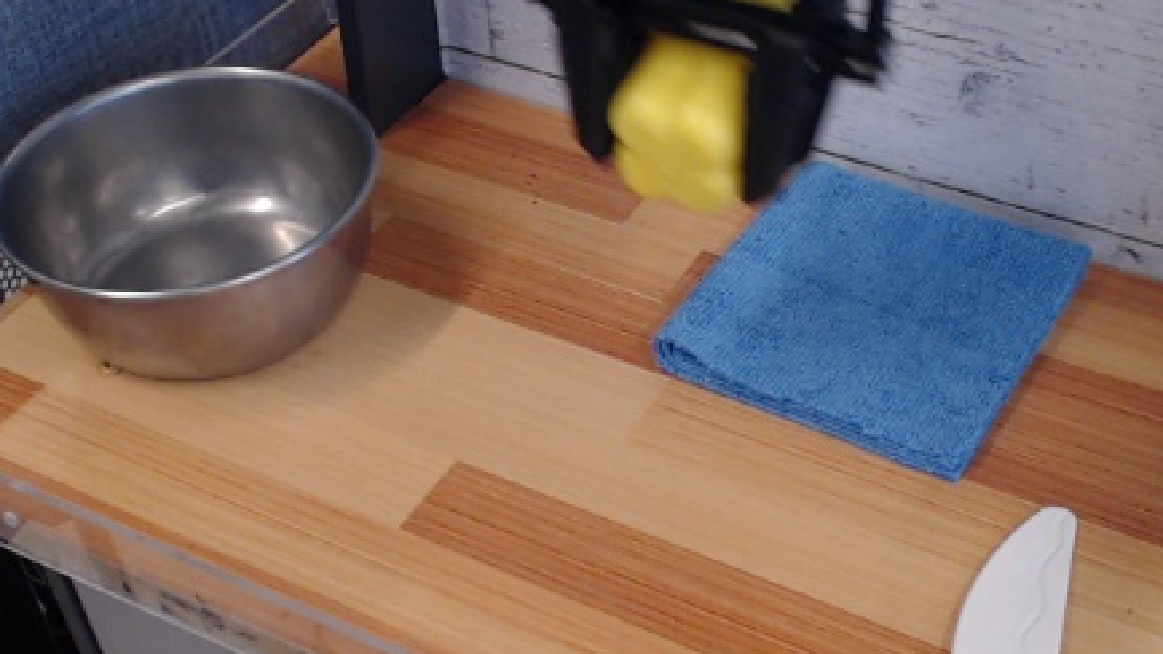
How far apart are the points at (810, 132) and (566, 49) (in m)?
0.069
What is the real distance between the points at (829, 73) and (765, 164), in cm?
3.0
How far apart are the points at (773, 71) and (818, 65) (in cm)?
1.1
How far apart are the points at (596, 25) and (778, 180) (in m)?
0.062
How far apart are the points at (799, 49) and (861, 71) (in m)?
0.018
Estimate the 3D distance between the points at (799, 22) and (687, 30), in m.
0.034
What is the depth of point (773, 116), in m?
0.414
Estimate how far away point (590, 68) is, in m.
0.431
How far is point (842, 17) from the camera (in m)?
0.411
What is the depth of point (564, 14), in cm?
42.4
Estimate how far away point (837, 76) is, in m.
0.409
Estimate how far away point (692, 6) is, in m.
0.416
